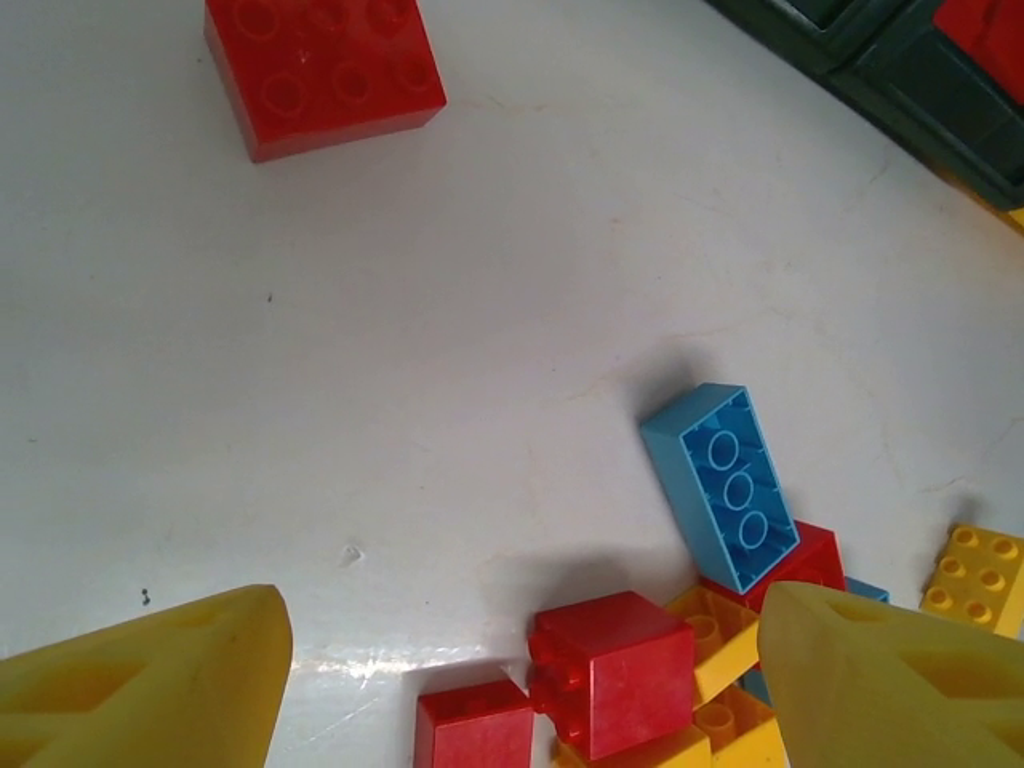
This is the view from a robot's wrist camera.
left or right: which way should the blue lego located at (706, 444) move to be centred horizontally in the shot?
Left

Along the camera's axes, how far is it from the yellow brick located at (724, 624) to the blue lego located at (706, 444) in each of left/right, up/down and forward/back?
11 mm to the left, then 63 mm up, then 13 mm back

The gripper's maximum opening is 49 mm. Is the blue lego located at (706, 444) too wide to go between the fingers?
No

